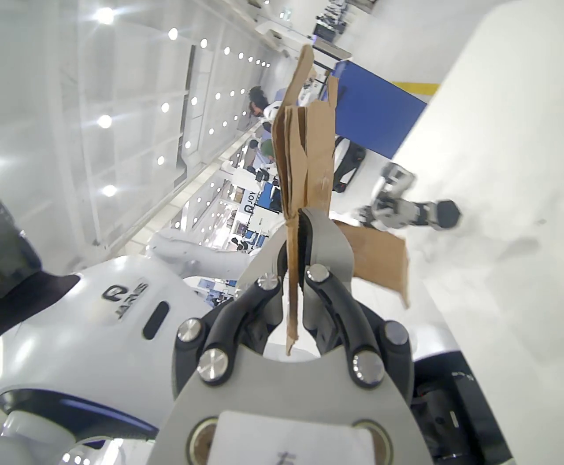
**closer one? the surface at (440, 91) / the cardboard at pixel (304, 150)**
The cardboard at pixel (304, 150).

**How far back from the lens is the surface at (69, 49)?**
About 2528mm.

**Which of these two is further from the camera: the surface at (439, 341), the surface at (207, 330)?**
The surface at (439, 341).

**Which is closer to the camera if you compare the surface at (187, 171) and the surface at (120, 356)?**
The surface at (120, 356).

